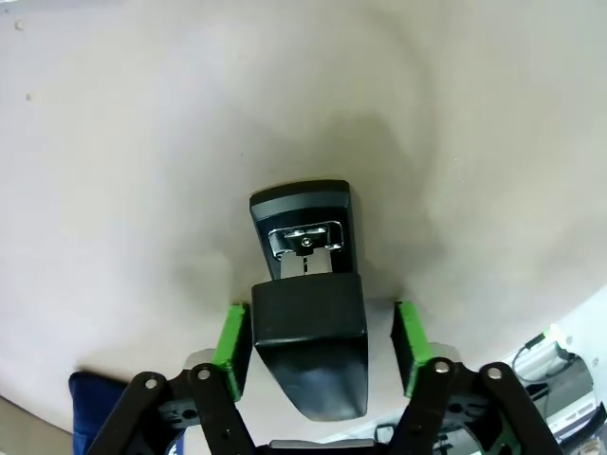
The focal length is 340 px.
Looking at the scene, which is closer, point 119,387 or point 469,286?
point 469,286

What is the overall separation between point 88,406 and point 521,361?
59.8cm

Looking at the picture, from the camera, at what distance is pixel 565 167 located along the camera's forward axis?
10.6cm

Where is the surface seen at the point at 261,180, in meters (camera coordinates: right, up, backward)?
(-0.014, 0.017, -0.109)

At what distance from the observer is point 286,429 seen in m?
0.244

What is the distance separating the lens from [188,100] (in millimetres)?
91

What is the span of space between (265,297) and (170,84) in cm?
6.6

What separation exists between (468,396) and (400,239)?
62 millimetres

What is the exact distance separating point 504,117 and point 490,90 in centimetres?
1.1

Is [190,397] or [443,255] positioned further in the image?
[443,255]

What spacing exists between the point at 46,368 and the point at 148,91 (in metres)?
0.228

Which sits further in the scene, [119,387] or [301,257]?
[119,387]

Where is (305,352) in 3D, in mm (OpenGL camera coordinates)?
(0, -32, -90)

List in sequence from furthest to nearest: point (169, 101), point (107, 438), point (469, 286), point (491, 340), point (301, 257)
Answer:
1. point (491, 340)
2. point (469, 286)
3. point (301, 257)
4. point (169, 101)
5. point (107, 438)

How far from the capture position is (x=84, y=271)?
13.2 centimetres

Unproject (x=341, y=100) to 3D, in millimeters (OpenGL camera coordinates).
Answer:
(11, 38, -93)

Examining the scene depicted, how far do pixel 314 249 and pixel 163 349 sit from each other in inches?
4.30

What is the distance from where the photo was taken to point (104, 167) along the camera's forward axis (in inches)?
4.04

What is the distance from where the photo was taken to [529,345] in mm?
343

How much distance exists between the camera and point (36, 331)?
16.4 centimetres

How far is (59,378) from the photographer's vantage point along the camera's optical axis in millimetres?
202

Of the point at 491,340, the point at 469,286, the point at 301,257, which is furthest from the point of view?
the point at 491,340

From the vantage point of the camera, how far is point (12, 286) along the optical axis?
13.9 centimetres
